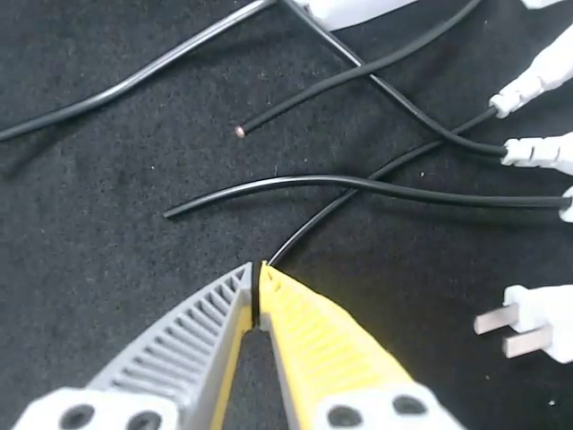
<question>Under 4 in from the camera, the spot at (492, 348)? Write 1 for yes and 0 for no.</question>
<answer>0</answer>
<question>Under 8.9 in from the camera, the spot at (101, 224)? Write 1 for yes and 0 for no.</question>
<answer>1</answer>
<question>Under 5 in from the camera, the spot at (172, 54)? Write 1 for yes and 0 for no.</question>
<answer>0</answer>
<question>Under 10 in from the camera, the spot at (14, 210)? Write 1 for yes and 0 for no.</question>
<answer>1</answer>
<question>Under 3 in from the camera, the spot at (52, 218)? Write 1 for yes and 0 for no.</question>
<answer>0</answer>
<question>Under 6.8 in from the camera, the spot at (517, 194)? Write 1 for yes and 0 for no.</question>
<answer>1</answer>
